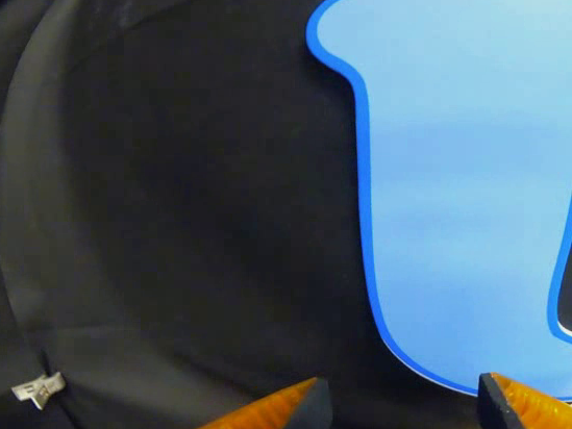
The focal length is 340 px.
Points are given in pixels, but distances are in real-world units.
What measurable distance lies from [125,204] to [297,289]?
7.70 inches

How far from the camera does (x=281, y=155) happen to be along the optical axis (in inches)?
7.59

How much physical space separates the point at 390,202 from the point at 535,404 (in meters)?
0.130

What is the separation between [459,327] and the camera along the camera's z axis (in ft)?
0.557

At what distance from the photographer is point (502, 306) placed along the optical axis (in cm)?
15.2

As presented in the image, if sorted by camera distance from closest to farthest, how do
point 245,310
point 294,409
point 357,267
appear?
1. point 294,409
2. point 357,267
3. point 245,310

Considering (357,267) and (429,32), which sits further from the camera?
(357,267)

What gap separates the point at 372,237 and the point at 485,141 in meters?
0.084

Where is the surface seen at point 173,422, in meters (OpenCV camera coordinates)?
(-0.200, 0.322, 0.385)

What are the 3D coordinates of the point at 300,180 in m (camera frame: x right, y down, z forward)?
(0.008, -0.022, 0.192)

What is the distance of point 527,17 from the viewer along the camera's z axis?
10.0 cm

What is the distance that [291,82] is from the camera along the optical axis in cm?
17.6

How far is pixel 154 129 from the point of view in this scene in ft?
0.811

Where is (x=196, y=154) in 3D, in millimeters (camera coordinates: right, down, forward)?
(-66, -47, 229)

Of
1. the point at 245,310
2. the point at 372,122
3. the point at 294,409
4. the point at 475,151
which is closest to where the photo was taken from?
the point at 294,409

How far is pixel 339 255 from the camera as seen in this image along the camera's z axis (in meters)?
0.197

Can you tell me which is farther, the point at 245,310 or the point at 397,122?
the point at 245,310

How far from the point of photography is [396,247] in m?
0.174

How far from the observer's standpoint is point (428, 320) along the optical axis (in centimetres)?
17.9

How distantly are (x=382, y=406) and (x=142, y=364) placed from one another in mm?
323

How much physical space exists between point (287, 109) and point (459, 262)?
0.447ft

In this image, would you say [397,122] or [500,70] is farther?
[397,122]

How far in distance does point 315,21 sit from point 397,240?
14.6cm
